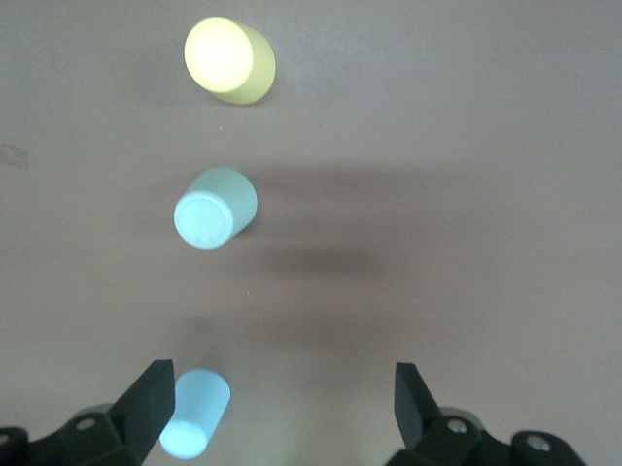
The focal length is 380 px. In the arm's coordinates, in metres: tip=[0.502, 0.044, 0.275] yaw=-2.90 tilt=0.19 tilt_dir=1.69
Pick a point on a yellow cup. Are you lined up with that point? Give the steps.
Yellow cup: pixel (229, 57)
Going straight down, the gripper lands at: (306, 214)
Offset right in the picture ≈ -0.058 m
Offset up in the picture ≈ 0.153 m
Picture right, in the arm's axes = (cos(yaw), sin(yaw)) = (cos(-2.90), sin(-2.90)) = (-0.971, -0.239)
Picture up, in the arm's axes = (-sin(yaw), cos(yaw)) = (0.239, -0.971)
Move = offset right × picture right + offset up × picture up = -0.058 × (-0.971, -0.239) + 0.153 × (0.239, -0.971) = (0.093, -0.135) m
Goal = tip + move = (0.502, 0.044) + (0.093, -0.135) = (0.595, -0.091) m
Distance to move = √(0.093² + (-0.135)²) = 0.164 m
Lined up (within 0.02 m)? 0.164 ≥ 0.02, so no
